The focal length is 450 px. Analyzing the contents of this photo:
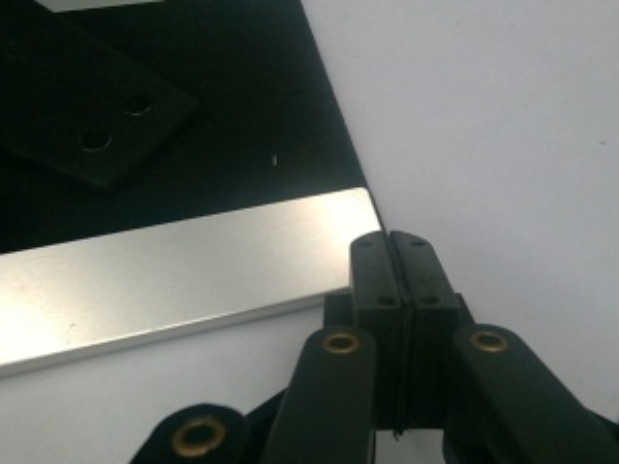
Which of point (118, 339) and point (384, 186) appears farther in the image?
point (384, 186)

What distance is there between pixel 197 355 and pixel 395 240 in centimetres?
5.3

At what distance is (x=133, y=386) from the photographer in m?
0.10

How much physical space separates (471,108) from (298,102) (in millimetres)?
57

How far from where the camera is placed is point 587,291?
10.9 centimetres

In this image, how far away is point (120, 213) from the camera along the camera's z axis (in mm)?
123

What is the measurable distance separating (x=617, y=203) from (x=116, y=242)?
0.14 m

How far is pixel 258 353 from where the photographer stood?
10.5 cm

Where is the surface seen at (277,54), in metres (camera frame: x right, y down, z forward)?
(-0.011, -0.061, 0.157)

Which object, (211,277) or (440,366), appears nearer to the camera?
(440,366)

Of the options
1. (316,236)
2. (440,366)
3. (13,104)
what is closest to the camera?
(440,366)

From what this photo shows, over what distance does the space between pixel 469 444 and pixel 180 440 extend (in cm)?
4.1

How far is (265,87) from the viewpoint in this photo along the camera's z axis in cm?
14.8

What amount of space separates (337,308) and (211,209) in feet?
0.18

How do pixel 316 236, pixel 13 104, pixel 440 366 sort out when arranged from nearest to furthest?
pixel 440 366
pixel 316 236
pixel 13 104

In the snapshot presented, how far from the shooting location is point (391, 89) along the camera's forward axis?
150mm

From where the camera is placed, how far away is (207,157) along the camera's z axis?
0.13 meters

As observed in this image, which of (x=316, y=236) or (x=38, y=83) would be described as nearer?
(x=316, y=236)

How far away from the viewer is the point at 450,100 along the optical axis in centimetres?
14.7

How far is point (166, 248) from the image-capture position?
117 mm

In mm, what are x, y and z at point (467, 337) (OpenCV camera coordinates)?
(25, 17, 69)

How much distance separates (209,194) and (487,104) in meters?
0.10

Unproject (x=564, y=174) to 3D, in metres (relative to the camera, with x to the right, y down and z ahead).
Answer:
(0.077, -0.018, 0.130)
